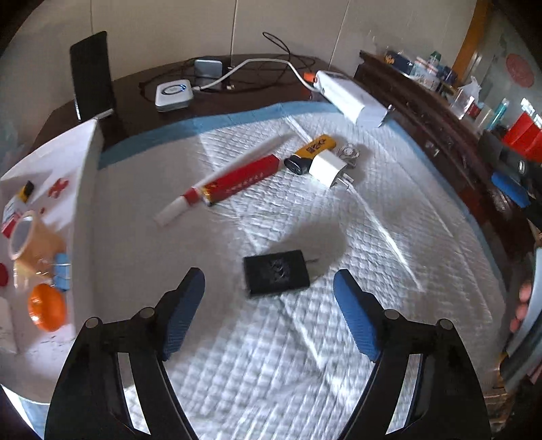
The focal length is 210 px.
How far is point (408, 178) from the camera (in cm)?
24.3
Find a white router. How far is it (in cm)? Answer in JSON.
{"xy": [173, 95], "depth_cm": 25.2}
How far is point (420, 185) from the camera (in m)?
0.24
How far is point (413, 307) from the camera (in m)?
0.15
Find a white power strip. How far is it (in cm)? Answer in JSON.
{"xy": [352, 98], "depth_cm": 27.0}
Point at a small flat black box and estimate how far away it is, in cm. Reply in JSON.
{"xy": [276, 278], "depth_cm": 13.2}
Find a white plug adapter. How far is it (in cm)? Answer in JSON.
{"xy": [327, 168], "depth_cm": 19.3}
